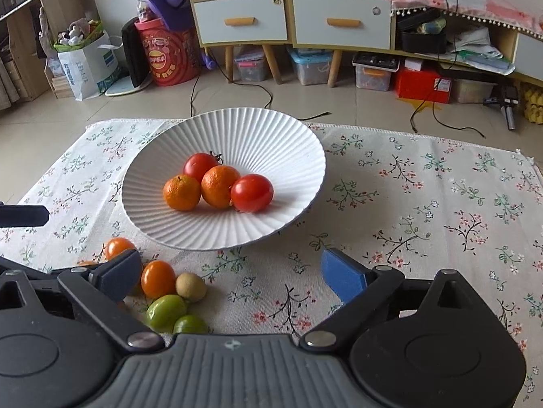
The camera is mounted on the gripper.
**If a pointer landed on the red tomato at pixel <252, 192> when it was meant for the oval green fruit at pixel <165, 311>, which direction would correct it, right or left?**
left

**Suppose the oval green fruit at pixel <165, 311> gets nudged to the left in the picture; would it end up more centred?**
no

